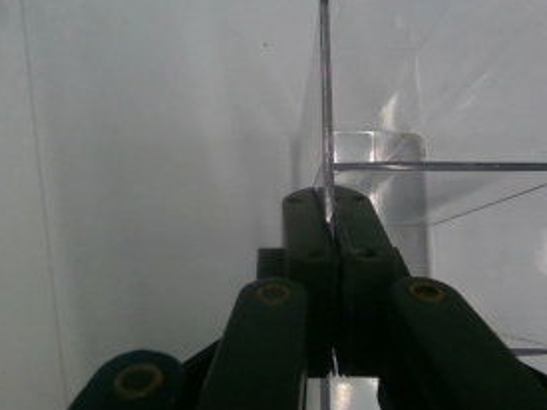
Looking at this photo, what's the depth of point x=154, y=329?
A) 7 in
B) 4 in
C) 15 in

A) 7 in

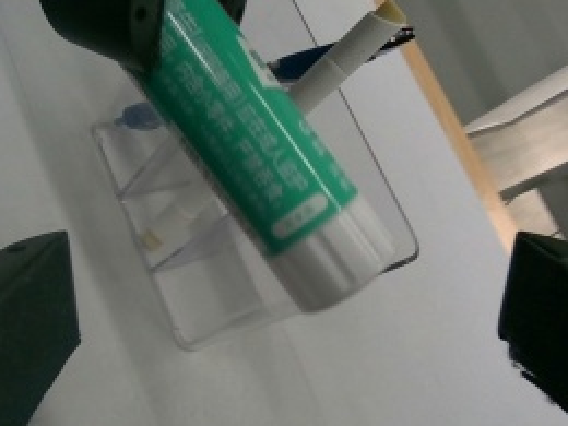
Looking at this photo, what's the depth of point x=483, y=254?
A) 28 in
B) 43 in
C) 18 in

C) 18 in

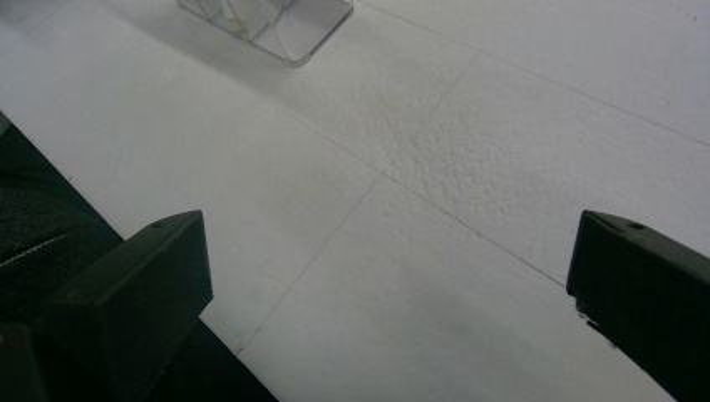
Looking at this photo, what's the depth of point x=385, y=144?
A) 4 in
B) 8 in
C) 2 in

B) 8 in

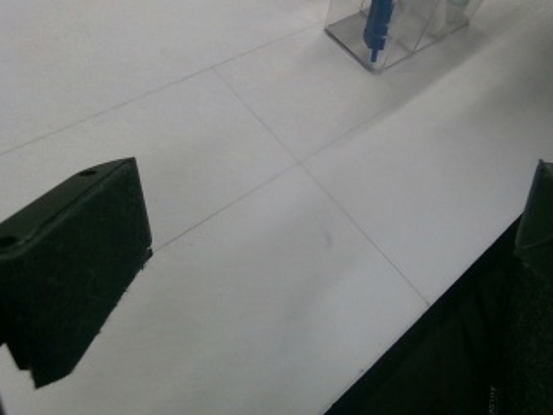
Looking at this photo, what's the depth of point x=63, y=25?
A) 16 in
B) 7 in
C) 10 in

C) 10 in

